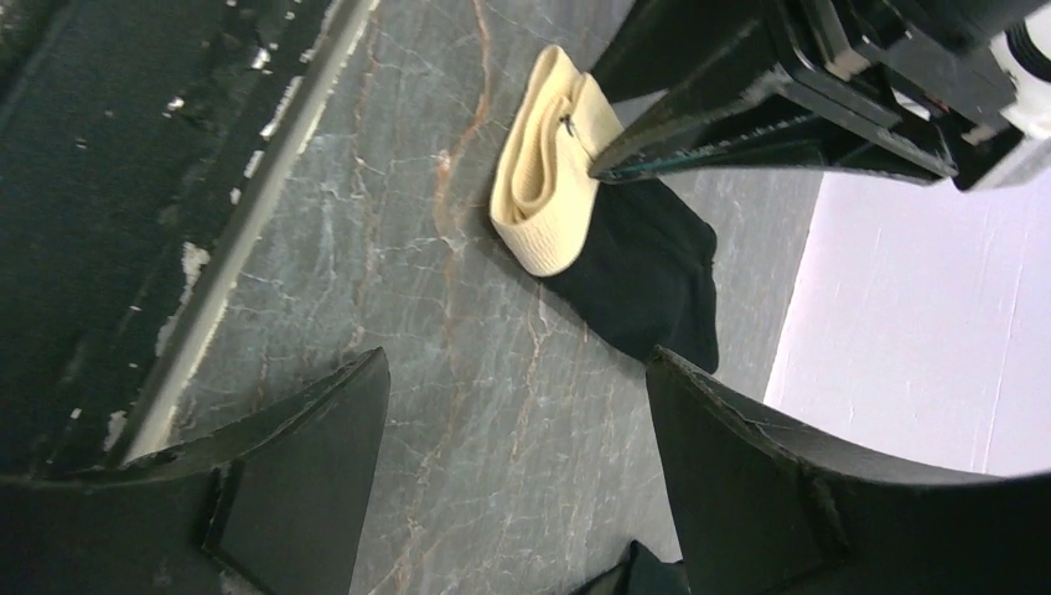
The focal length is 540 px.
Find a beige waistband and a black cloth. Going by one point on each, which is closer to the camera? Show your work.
Beige waistband: at (567, 124), depth: about 18.6 cm
Black cloth: at (636, 285), depth: about 23.7 cm
Depths: 18.6 < 23.7
Answer: beige waistband
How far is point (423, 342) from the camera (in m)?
0.17
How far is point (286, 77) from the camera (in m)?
0.12
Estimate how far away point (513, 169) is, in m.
0.18
